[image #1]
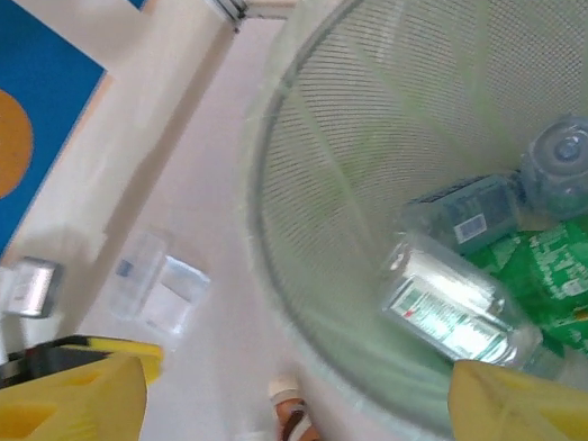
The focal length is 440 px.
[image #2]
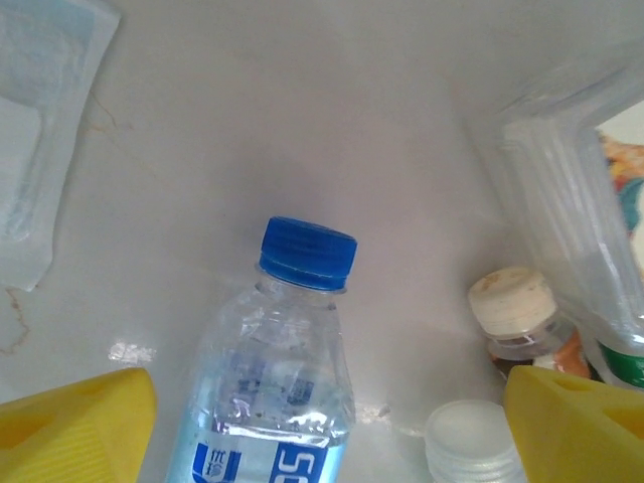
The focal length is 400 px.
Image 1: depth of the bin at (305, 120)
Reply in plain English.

Close to 271 millimetres.

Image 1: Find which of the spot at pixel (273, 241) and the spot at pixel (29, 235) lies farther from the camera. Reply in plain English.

Farther: the spot at pixel (29, 235)

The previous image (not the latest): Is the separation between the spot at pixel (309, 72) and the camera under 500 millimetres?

yes

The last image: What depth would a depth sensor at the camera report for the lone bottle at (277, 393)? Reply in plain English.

About 124 millimetres from the camera.

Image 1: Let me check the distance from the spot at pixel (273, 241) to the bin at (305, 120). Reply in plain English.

Around 83 millimetres, point to point.

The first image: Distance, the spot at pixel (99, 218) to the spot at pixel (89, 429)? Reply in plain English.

It's about 737 millimetres.

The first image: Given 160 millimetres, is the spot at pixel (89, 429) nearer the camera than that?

yes

